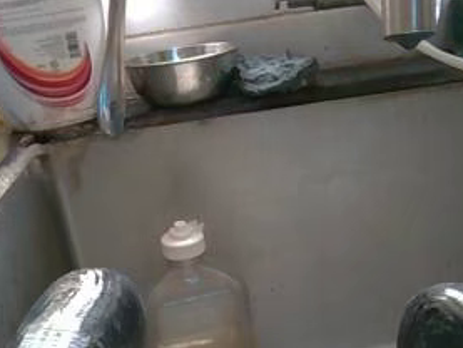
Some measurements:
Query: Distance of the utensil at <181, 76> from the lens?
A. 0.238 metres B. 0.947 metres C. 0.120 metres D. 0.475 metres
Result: D. 0.475 metres
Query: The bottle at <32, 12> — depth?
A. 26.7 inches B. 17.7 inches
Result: B. 17.7 inches
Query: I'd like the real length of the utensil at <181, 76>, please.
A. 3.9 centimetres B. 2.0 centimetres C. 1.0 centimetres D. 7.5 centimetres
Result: D. 7.5 centimetres
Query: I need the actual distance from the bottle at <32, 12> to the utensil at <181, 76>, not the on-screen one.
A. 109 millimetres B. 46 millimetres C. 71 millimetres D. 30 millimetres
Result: A. 109 millimetres
